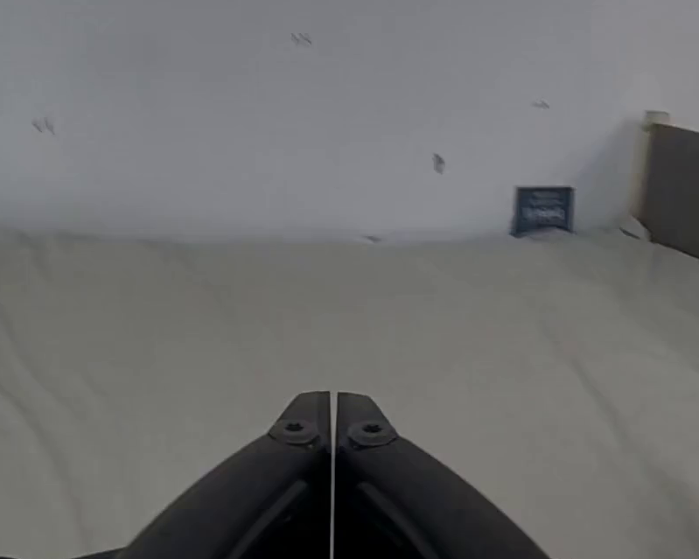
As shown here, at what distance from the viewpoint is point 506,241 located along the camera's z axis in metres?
1.171

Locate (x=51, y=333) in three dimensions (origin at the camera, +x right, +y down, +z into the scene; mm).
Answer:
(-453, 102, 682)

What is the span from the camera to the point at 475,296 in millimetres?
901

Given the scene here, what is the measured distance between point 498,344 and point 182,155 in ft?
2.656

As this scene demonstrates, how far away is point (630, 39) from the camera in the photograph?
110.6cm

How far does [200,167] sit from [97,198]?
0.917 ft

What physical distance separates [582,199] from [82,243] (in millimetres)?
1277

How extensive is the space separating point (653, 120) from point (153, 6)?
1.305 meters

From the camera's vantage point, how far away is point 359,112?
1110 millimetres

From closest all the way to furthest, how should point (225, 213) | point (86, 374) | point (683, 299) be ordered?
point (86, 374)
point (683, 299)
point (225, 213)

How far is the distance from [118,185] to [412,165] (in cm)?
72.0

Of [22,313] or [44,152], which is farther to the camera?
[44,152]

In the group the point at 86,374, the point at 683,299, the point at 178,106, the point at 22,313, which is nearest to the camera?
the point at 86,374

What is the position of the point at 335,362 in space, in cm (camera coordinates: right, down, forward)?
(-1.9, 11.7, 69.9)

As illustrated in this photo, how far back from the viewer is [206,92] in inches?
41.22

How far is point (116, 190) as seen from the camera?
3.649 feet

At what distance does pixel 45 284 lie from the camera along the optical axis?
82.3 centimetres

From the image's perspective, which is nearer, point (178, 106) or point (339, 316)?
point (339, 316)

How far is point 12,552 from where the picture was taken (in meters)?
0.354

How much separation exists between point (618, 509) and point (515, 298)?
0.490 metres

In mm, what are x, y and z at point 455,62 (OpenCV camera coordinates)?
(257, -508, 1086)

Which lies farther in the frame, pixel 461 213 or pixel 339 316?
pixel 461 213

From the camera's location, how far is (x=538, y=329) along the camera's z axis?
786mm
